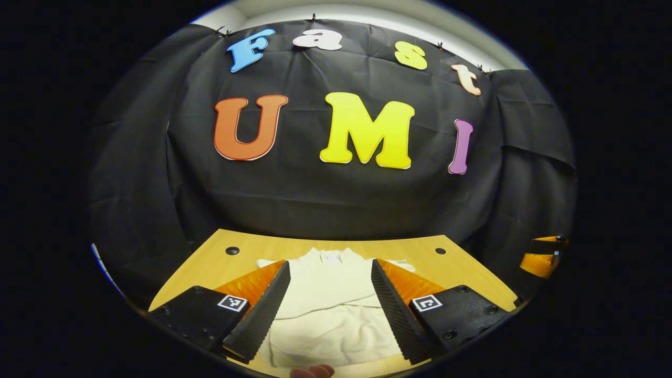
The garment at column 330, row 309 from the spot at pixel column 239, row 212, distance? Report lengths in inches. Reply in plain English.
Looks like 20.0 inches.

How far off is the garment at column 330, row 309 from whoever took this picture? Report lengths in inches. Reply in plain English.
It's 10.9 inches away.

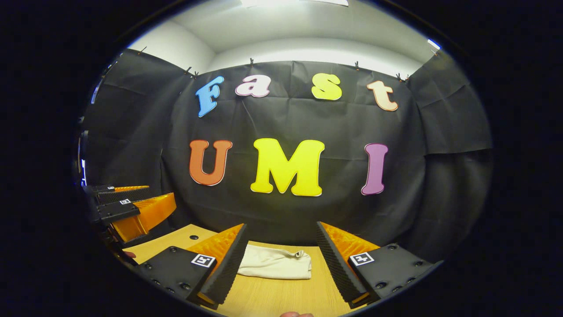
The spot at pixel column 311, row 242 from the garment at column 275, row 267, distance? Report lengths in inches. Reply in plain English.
Looks like 11.1 inches.

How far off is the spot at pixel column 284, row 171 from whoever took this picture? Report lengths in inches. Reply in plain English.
It's 26.5 inches away.

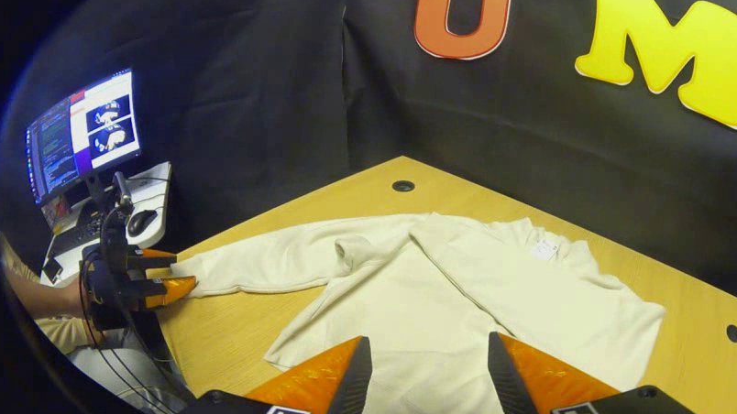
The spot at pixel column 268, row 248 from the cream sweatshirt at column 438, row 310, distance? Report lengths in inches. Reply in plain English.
Looks like 13.3 inches.

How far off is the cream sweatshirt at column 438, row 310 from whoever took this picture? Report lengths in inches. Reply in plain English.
It's 14.7 inches away.

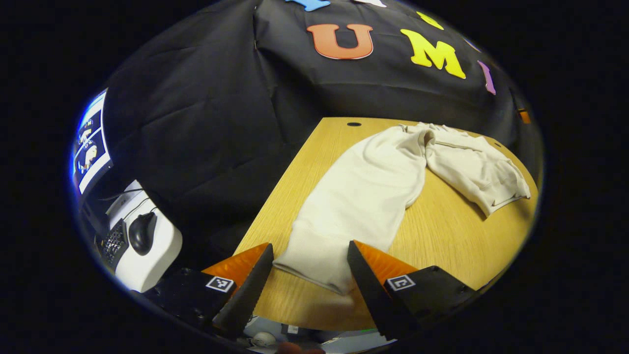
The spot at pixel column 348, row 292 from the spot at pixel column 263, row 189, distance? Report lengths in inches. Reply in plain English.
Looks like 28.3 inches.

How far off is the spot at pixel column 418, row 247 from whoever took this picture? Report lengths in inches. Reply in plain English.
It's 4.8 inches away.

